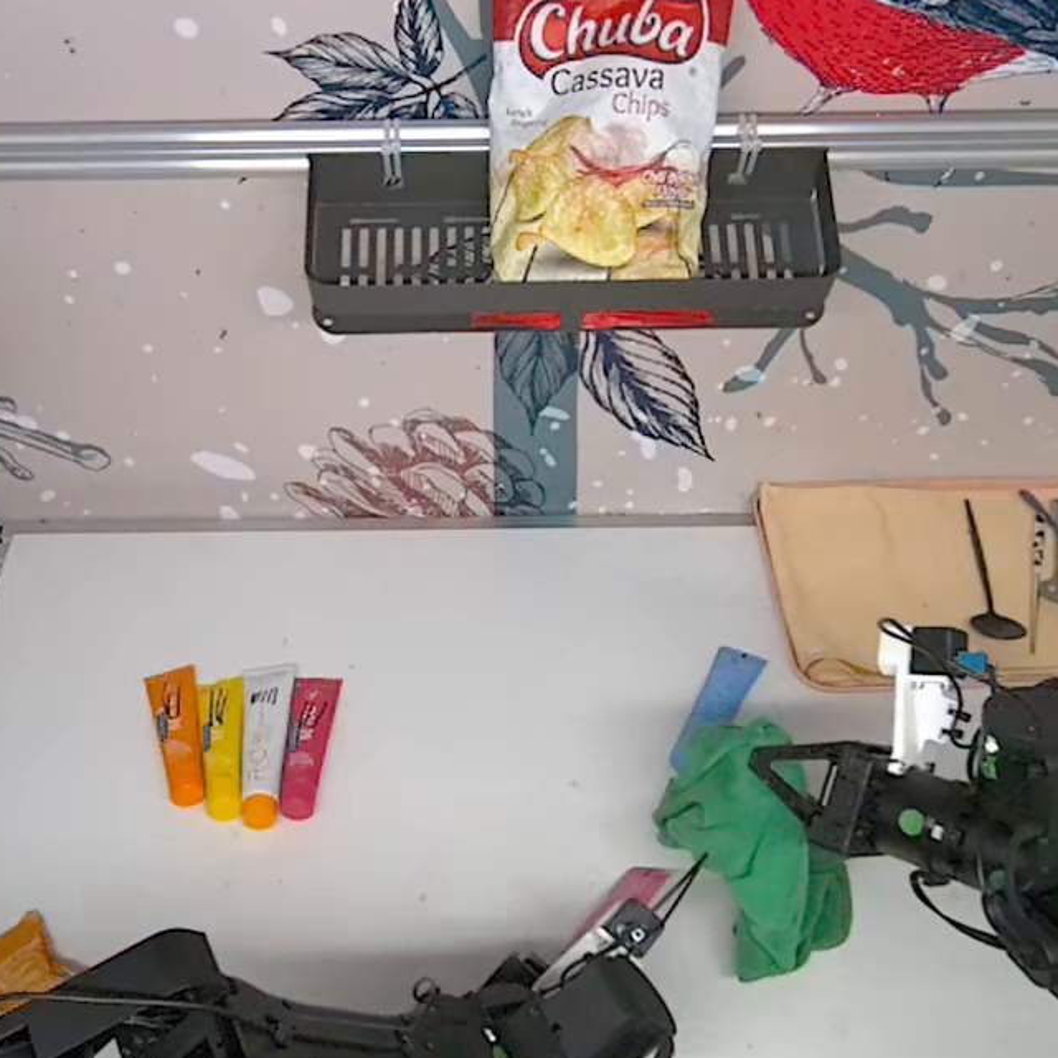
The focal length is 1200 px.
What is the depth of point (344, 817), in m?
1.005
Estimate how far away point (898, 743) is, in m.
0.734
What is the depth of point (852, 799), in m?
0.718
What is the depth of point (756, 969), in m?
0.890
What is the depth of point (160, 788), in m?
1.029
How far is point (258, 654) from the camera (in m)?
1.127
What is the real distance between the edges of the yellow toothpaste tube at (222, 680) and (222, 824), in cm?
14.5
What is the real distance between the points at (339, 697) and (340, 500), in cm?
26.2
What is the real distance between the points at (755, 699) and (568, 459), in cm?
32.2
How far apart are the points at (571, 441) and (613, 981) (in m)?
0.666
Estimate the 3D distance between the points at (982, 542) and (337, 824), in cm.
69.9
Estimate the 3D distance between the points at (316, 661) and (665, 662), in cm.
32.6
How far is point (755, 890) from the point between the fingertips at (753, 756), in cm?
9.1
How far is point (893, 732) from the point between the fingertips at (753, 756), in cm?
10.8
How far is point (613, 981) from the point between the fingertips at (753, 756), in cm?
20.4
